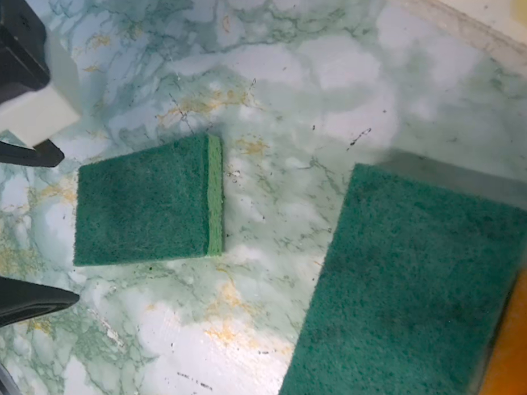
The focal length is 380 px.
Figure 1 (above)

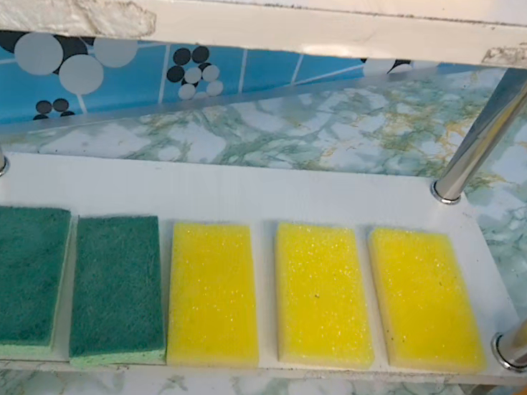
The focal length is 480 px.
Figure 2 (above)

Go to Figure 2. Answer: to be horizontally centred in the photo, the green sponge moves right.
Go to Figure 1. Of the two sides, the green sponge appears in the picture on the left.
